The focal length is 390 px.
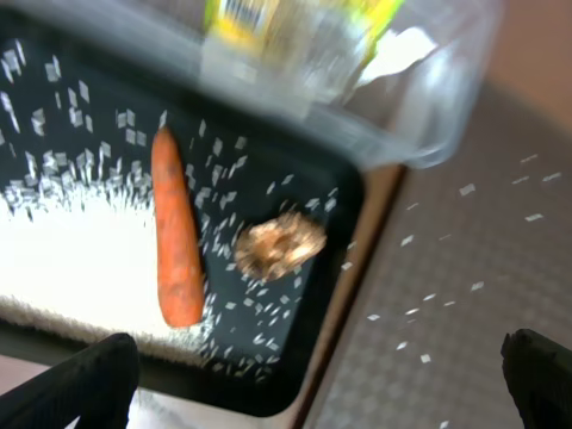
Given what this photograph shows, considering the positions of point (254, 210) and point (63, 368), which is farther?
point (254, 210)

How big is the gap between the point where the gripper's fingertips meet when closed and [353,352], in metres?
0.231

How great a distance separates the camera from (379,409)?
12.18 inches

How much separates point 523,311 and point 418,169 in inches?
6.75

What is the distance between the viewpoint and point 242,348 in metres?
0.289

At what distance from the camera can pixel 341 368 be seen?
1.001 feet

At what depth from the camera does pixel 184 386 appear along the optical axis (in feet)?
0.893

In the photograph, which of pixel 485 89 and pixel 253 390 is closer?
pixel 253 390

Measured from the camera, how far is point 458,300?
0.330 meters

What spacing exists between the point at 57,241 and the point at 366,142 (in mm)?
211

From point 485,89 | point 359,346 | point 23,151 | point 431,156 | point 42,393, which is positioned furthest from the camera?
point 485,89

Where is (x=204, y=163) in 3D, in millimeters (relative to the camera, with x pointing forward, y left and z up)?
(291, 59, 37)

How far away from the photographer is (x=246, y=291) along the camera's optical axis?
11.49 inches

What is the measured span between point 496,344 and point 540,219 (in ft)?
0.424

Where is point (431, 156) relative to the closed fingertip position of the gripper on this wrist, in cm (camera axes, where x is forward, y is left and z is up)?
(13.7, -8.2, 7.0)

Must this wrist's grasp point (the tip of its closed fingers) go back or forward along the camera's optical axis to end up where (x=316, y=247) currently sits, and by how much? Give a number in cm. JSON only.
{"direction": "forward", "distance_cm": 18.5}

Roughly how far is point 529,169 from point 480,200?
67 mm

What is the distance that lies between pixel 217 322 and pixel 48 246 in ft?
0.399

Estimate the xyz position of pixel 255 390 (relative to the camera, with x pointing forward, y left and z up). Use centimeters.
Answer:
(28.9, 2.2, -13.0)

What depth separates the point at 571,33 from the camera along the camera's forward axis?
0.383 meters

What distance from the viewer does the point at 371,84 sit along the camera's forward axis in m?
0.325

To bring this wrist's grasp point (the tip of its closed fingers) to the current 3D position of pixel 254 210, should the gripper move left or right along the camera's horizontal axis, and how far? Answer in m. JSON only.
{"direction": "left", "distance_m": 0.032}

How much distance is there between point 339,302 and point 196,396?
0.403 ft

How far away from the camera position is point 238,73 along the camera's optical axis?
281 mm

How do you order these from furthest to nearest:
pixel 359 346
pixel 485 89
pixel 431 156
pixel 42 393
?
pixel 485 89 > pixel 359 346 > pixel 431 156 > pixel 42 393

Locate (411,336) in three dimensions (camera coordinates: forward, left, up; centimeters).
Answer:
(31.9, -10.7, -10.4)
